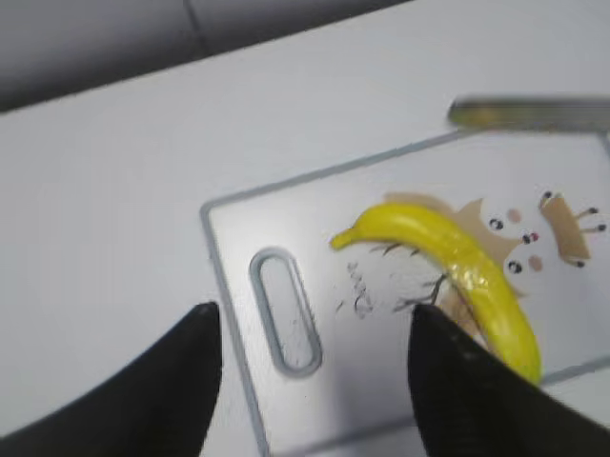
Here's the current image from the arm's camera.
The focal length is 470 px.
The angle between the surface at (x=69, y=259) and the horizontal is 0 deg.
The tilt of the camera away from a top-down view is 12 deg.
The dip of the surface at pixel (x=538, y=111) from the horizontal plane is 2 deg.
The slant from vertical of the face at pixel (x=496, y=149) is 89 deg.
